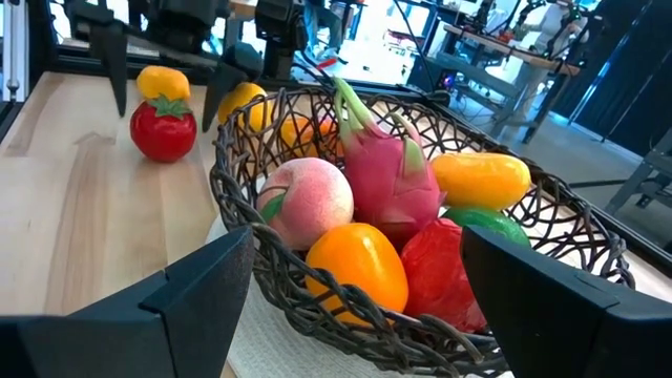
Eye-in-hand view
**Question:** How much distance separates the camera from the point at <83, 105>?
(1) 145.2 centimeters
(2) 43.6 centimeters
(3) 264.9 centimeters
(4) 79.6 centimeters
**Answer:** 2

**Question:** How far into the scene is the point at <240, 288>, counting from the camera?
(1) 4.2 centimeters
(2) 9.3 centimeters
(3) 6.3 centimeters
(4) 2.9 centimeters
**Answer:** 2

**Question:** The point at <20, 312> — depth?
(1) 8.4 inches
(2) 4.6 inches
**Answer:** 1

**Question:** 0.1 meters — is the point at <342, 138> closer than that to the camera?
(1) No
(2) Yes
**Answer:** 1

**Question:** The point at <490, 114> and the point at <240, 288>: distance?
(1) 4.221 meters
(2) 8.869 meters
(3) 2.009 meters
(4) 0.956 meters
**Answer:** 1

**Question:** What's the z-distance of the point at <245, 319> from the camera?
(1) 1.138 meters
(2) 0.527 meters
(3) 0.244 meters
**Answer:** 3

